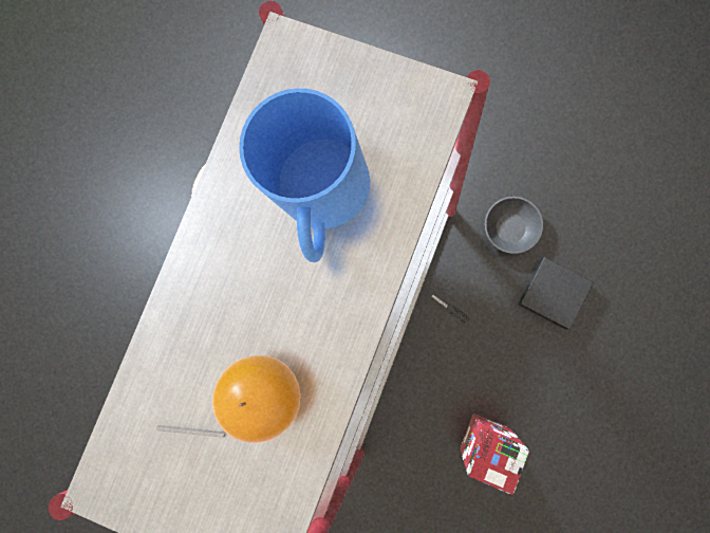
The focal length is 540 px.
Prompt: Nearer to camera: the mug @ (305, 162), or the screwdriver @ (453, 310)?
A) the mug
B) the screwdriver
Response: A

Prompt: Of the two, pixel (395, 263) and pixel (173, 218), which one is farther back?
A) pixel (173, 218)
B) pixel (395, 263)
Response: A

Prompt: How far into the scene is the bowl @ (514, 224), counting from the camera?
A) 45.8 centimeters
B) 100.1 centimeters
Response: B

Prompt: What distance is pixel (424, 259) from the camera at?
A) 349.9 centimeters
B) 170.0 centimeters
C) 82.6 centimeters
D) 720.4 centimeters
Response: C

